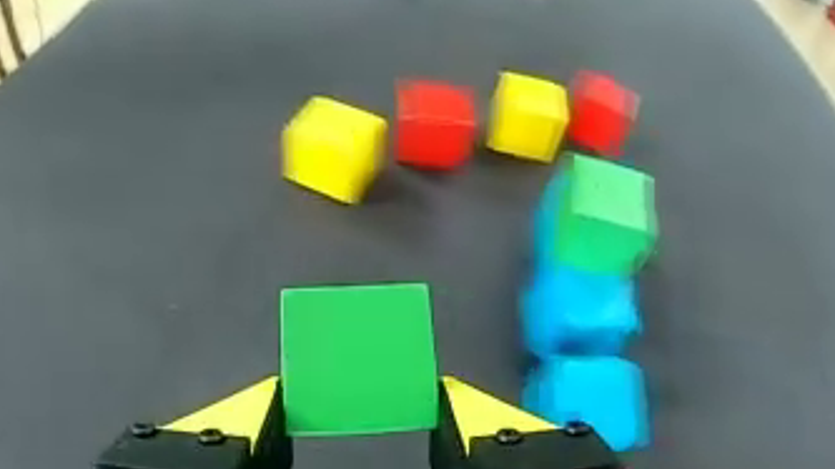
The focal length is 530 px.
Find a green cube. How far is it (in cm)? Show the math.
Location: (354, 342)
Opposite edges: (281, 363), (433, 357)
Apparent size = √((433 − 281)² + (363 − 357)²) = 152 px
Actual size ≈ 2.9 cm
Depth = focal length × actual size ÷ apparent size = 530 × 2.9 ÷ 152 = 10.1 cm
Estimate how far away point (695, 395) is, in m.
0.182
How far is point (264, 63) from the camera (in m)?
0.305
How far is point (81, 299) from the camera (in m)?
0.189
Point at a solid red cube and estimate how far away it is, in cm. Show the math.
Location: (432, 111)
Opposite edges: (433, 166), (437, 83)
Apparent size = √((437 − 433)² + (166 − 83)²) = 83 px
Actual size ≈ 4.0 cm
Depth = focal length × actual size ÷ apparent size = 530 × 4.0 ÷ 83 = 25.5 cm
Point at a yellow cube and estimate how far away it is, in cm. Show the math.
Location: (332, 146)
Opposite edges: (316, 188), (348, 107)
Apparent size = √((348 − 316)² + (188 − 107)²) = 87 px
Actual size ≈ 3.9 cm
Depth = focal length × actual size ÷ apparent size = 530 × 3.9 ÷ 87 = 23.8 cm
